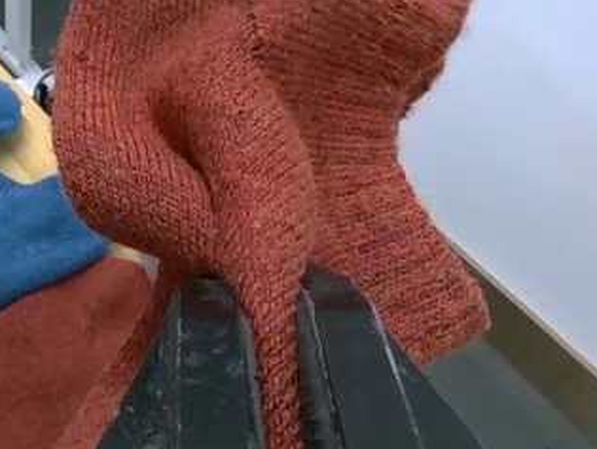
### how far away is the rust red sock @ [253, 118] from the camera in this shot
roughly 104mm

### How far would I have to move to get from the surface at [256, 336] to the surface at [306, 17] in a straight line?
roughly 50mm

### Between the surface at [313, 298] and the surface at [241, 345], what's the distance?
roughly 13mm

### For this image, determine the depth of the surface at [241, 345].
roughly 75mm

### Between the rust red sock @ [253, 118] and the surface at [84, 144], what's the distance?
roughly 24mm

